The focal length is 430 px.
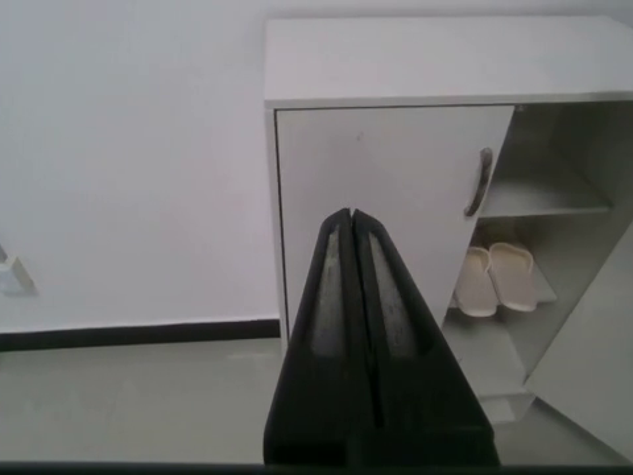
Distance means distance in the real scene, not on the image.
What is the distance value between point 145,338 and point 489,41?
3.141ft

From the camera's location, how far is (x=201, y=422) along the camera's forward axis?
94.9 centimetres

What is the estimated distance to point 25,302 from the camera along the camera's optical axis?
0.964 metres

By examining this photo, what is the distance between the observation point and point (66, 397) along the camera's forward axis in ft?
3.229

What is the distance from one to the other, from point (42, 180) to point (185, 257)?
0.956ft

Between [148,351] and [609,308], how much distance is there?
0.973 metres

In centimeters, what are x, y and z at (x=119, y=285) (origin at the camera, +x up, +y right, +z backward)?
(-10.6, -43.2, -94.8)

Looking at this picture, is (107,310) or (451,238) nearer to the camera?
(451,238)

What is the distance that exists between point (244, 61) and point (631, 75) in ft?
1.613

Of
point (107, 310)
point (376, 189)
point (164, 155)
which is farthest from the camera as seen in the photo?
point (107, 310)

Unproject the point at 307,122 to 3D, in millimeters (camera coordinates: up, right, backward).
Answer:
(110, -8, -414)

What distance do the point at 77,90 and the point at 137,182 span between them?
17.7 cm

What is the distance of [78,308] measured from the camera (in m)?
0.986

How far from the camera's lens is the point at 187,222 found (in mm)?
847

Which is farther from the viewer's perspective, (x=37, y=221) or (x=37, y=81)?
(x=37, y=221)

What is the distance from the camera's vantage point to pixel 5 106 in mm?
672

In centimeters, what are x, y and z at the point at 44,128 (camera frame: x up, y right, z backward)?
(17.6, -44.0, -70.0)

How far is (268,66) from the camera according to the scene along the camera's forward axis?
464 millimetres

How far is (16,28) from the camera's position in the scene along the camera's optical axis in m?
0.605

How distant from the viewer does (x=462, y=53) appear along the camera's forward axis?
1.600 feet

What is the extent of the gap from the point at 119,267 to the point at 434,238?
67.6cm

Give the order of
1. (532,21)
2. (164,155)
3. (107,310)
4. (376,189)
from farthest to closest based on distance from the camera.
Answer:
(107,310)
(164,155)
(532,21)
(376,189)
